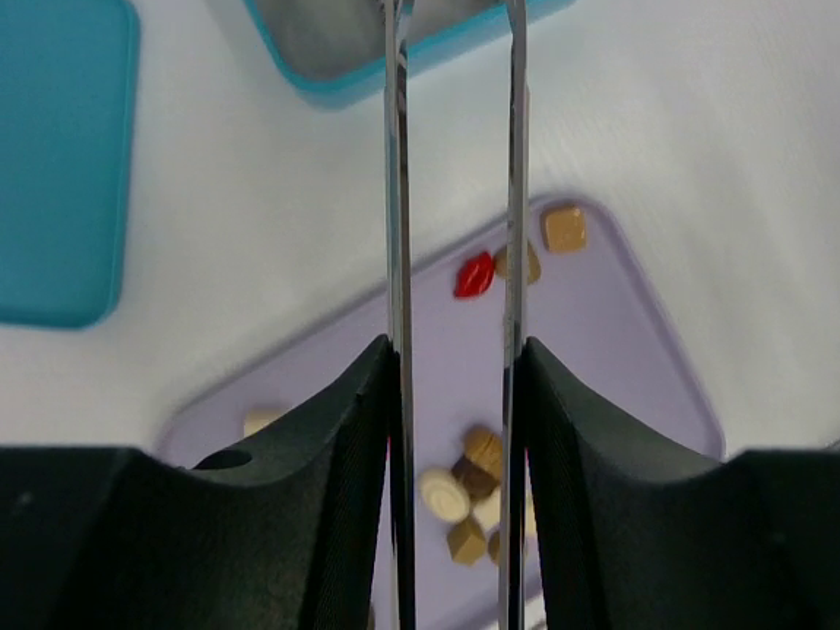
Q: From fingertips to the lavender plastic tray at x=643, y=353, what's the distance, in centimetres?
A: about 24.4 centimetres
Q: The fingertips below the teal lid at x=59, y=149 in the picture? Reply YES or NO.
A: YES
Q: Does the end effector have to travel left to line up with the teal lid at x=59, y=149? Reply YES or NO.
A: YES
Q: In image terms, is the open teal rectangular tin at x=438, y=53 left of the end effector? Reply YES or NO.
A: YES
